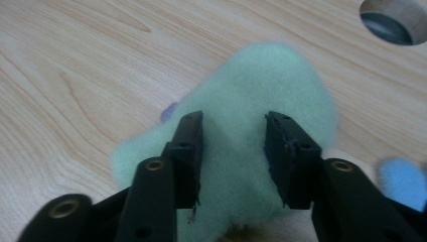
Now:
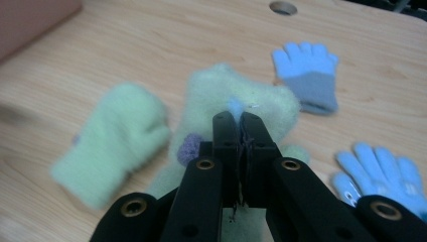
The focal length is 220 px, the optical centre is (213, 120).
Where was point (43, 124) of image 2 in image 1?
out of view
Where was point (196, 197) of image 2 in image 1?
on the gripper
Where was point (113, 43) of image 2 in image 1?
out of view
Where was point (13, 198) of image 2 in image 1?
out of view
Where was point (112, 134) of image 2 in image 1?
out of view
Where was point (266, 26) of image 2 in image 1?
[340, 80]
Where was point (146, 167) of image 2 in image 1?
out of view
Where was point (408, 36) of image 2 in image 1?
out of view
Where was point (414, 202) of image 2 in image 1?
out of view
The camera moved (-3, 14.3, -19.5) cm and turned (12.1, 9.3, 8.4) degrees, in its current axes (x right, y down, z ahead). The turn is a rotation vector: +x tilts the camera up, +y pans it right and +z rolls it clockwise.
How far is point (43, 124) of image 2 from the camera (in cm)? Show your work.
Match in image 1: out of view, so can't triangulate
Depth ≈ 21.7 cm
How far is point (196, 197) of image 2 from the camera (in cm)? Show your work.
Match in image 1: it moves with the camera, so can't triangulate
Depth ≈ 5.8 cm
